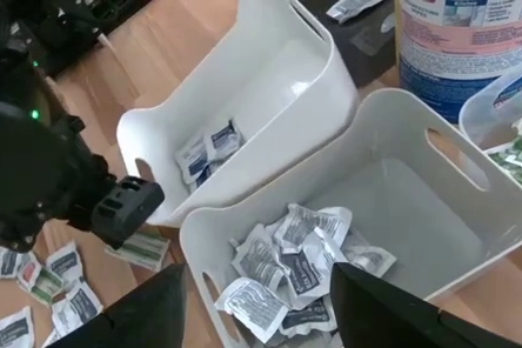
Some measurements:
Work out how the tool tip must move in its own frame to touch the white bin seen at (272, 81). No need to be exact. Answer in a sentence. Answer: The TCP reaches the white bin seen at (272, 81) after a tool-frame translation of 1 in to the right, 2 in up and 13 in forward.
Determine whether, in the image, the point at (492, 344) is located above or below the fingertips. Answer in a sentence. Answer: In the image, the point at (492, 344) is below the fingertips.
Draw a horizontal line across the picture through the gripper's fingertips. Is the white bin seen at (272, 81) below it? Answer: No.
